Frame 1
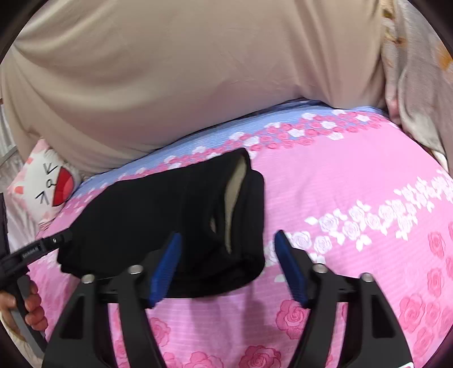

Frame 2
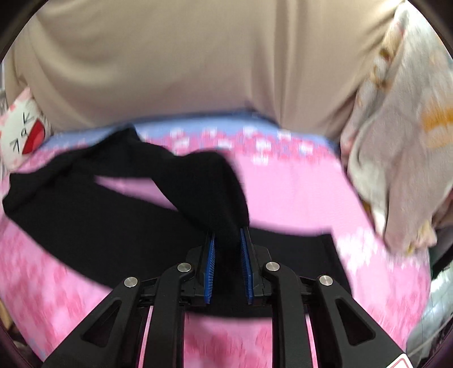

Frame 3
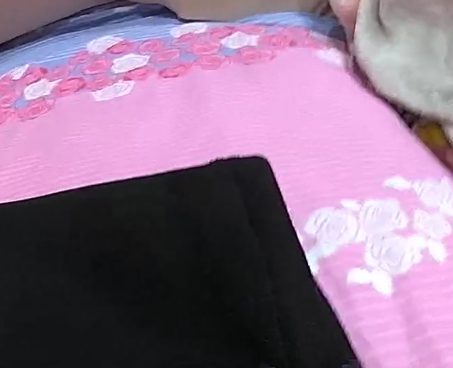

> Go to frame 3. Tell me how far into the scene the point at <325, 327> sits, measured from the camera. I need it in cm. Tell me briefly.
13.1 cm or so.
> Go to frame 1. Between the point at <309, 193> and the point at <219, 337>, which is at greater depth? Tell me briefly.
The more distant is the point at <309, 193>.
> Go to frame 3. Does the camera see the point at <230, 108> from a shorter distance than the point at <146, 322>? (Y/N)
N
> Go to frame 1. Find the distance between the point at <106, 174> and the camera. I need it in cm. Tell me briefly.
Approximately 57.6 cm.
